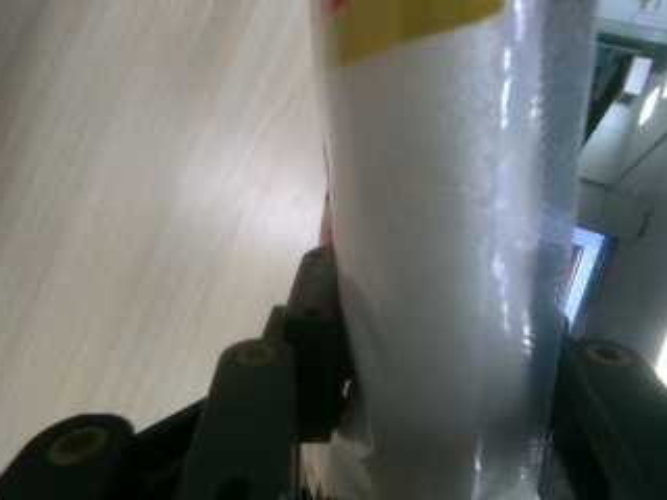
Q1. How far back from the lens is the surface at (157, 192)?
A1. 237 mm

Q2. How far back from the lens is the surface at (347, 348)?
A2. 77 mm

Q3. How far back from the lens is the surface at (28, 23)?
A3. 156 mm

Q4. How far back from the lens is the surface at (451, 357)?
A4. 65 mm

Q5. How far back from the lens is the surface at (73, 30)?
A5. 170 mm

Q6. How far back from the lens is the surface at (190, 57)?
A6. 226 mm

